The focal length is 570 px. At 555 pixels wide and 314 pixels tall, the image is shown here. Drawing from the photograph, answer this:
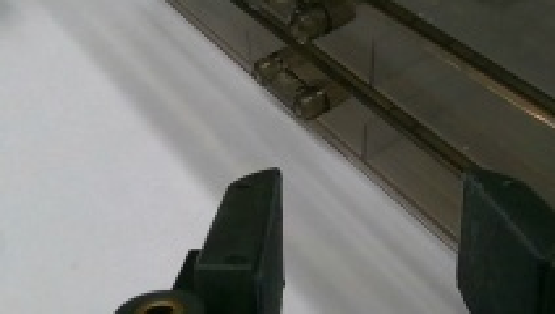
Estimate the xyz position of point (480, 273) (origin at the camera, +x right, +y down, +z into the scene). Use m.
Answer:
(0.033, 0.019, 0.088)

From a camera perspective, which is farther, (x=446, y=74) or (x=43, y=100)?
(x=43, y=100)

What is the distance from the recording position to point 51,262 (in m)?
0.191

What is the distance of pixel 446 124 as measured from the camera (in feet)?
0.510

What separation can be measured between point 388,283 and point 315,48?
0.082 metres

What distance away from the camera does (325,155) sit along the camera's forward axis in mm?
214

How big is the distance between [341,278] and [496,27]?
3.55 inches

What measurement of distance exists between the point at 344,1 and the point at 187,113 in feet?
0.302

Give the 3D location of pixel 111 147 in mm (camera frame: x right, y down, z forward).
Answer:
(-64, -3, 225)

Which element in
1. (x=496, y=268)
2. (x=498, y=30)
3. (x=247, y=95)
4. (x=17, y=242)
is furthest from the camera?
(x=247, y=95)

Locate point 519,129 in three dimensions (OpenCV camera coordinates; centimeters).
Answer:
(5.8, -0.7, 13.3)

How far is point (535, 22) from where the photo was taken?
0.116 metres

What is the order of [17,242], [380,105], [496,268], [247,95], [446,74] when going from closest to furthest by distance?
[496,268] → [446,74] → [380,105] → [17,242] → [247,95]

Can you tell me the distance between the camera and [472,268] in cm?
9.2

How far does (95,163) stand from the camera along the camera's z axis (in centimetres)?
22.0

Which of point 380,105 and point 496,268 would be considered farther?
point 380,105

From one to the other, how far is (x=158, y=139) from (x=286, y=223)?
6.6cm

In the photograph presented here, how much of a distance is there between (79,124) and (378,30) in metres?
0.133

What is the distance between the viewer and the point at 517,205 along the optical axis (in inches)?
3.23

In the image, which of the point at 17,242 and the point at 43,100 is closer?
the point at 17,242

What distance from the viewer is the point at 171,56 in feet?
0.856

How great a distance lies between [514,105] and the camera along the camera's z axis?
5.16 inches

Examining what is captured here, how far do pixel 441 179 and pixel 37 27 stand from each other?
20.9 cm
